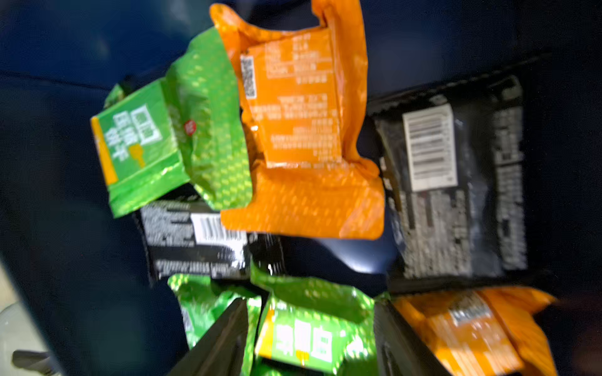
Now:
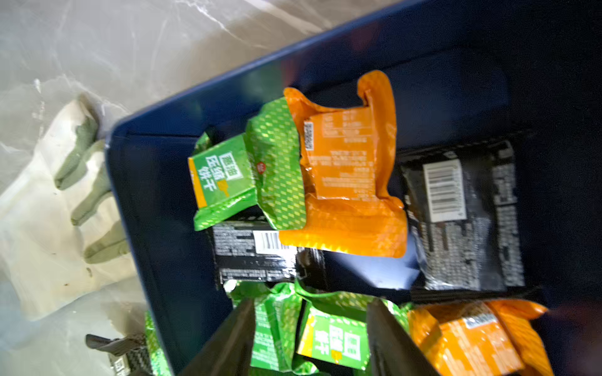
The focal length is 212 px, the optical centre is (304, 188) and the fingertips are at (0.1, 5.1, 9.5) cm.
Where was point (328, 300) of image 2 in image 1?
[295, 289]
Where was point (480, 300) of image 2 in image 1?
[471, 289]
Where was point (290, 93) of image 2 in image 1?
[220, 14]
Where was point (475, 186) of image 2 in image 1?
[469, 140]
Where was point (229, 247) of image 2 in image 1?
[163, 234]
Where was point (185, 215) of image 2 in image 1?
[96, 195]
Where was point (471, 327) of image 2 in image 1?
[459, 322]
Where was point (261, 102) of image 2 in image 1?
[188, 37]
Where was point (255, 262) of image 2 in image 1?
[196, 253]
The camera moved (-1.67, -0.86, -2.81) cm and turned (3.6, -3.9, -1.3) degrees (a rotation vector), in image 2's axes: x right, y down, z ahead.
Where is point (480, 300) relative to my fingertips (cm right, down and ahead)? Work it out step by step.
In image 1: (471, 289)
Lens distortion: small
With the camera's turn undone = (471, 289) rotated by (-3.6, 3.9, 1.3) degrees = (500, 317)
Disparity in x = 500 - 480 = 20 px
Pixels from centre = 500 - 304 = 196 px
Depth = (focal length * move right - pixels from centre * move ahead) / disparity = (212 * (-1.67) - 196 * (-2.81)) / 20 = (-354.04 - (-550.76)) / 20 = 196.72 / 20 = 9.8 cm
Right of the camera ≈ 8.2 cm
Down from the camera ≈ 4.9 cm
Offset = (right, down, depth) - fingertips = (8.2, 4.9, 9.8) - (0.1, 5.1, 9.5) = (8.1, -0.2, 0.3) cm
Is that point where the fingertips would close? no
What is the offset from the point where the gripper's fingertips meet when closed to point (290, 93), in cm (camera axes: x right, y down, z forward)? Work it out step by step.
In image 1: (220, 14)
Lens distortion: small
With the camera's turn undone = (220, 14) rotated by (-3.6, 3.9, 1.3) degrees = (243, 37)
Disparity in y = 37 - 93 = -56 px
Pixels from centre = 37 - 188 = -151 px
Depth = (focal length * move down - pixels from centre * move ahead) / disparity = (212 * (-0.86) - (-151) * (-2.81)) / (-56) = (-182.32 - 424.31) / (-56) = -606.63 / (-56) = 10.8 cm
Right of the camera ≈ -0.7 cm
Down from the camera ≈ -4.5 cm
Offset = (right, down, depth) - fingertips = (-0.7, -4.5, 10.8) - (0.1, 5.1, 9.5) = (-0.8, -9.6, 1.3) cm
Is that point where the fingertips would close? no
